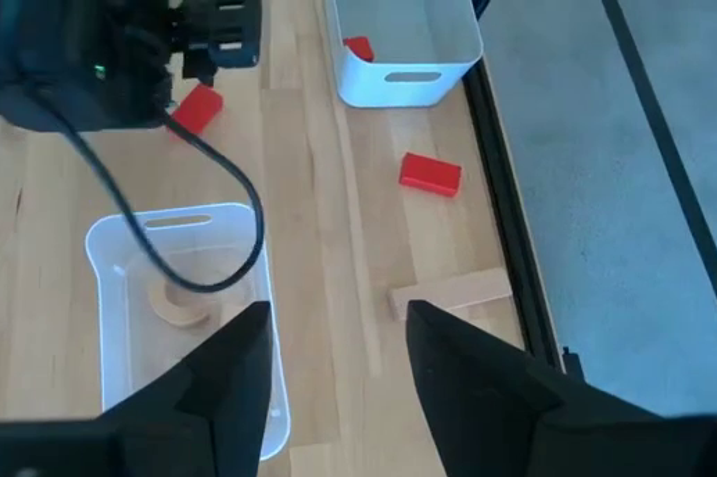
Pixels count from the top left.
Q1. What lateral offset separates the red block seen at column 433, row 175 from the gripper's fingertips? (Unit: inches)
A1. To be in line with the red block seen at column 433, row 175, the fingertips should slide 5.0 inches to the right.

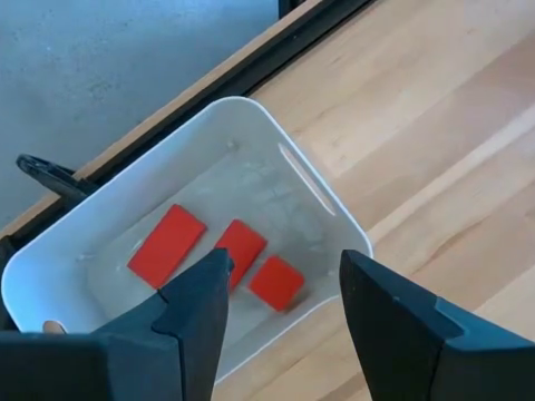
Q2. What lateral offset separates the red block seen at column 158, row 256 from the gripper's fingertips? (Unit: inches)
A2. To be in line with the red block seen at column 158, row 256, the fingertips should slide 3.2 inches to the left.

